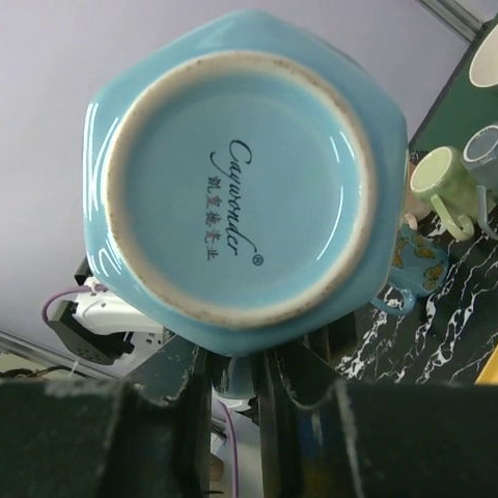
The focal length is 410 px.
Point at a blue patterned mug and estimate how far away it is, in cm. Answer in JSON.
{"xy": [245, 158], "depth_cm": 7.5}
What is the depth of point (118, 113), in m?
0.075
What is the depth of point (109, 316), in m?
0.434
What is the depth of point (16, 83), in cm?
72.3
